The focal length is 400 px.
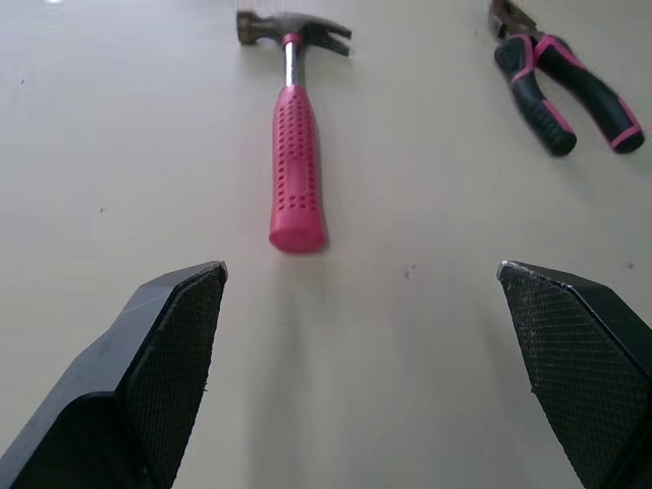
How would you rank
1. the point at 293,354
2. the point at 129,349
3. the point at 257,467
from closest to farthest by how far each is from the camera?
the point at 129,349, the point at 257,467, the point at 293,354

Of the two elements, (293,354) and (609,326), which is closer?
(609,326)

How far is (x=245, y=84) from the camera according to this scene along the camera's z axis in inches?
9.00

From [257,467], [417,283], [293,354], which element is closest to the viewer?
[257,467]

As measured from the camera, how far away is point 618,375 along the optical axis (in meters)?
0.061

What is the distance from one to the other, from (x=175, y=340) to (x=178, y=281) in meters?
0.012

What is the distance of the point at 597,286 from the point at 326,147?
0.501 feet

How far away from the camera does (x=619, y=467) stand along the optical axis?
6.1 cm

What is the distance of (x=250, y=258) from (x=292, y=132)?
6.7 centimetres

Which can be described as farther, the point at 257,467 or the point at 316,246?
the point at 316,246

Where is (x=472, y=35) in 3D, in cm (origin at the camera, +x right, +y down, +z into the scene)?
(10.0, -14.4, 27.6)

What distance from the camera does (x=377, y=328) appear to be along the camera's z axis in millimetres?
153

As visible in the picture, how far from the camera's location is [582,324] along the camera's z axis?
0.229 feet

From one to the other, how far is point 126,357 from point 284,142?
0.146m

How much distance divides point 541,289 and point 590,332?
1.7cm

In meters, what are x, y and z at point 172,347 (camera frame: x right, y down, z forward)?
(-0.027, 0.018, 0.069)

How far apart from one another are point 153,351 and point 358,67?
22.4 centimetres

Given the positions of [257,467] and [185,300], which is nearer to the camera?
[185,300]

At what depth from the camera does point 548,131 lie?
0.708 feet

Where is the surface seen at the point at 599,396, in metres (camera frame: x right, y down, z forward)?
(0.044, 0.025, 0.065)

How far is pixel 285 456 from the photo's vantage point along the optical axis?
4.96 inches

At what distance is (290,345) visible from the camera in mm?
146

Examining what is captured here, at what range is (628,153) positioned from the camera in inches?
8.66
